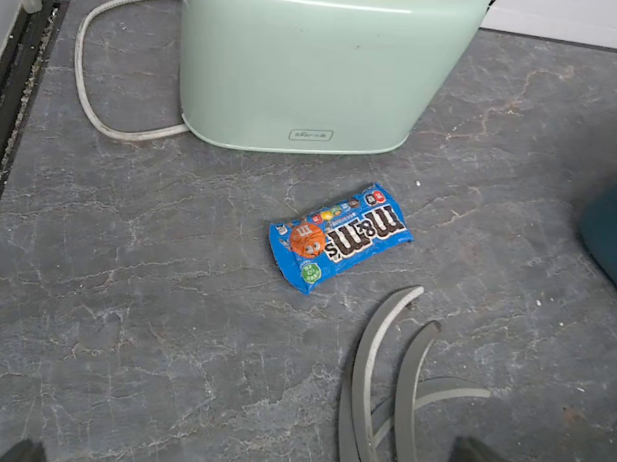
Q: Could you tell me whether the candy packet would fit into a gap 10 centimeters wide? Answer yes or no.
A: Yes.
